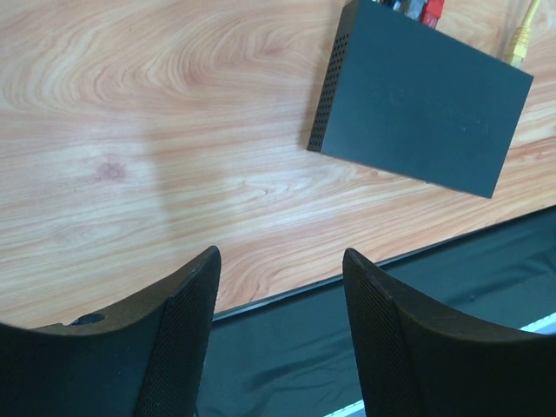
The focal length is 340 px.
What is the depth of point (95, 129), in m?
0.20
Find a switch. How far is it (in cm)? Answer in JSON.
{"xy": [425, 104], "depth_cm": 23.4}
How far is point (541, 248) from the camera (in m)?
0.34
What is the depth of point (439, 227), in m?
0.29
